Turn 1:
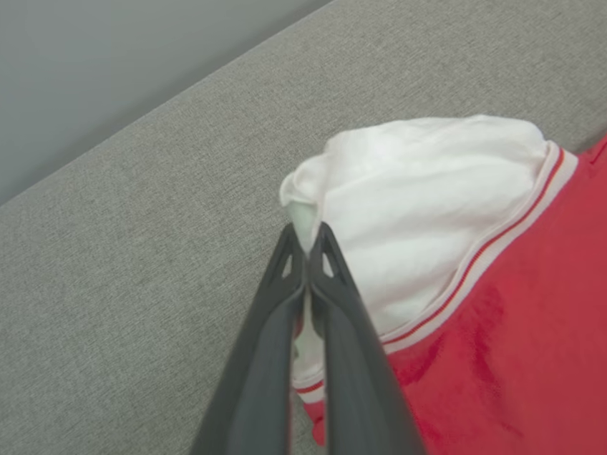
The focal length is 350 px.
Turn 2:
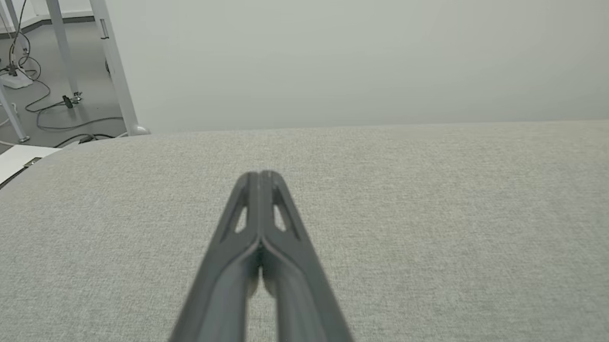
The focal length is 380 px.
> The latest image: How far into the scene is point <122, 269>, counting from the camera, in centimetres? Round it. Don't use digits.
twenty-seven centimetres
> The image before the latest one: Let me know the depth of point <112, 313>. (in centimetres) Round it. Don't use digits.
nineteen centimetres
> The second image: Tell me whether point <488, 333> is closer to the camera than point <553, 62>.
yes
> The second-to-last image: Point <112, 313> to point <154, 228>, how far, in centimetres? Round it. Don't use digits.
five centimetres
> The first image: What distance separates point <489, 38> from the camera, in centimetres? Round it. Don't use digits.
twenty-three centimetres
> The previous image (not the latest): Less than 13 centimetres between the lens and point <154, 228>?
no
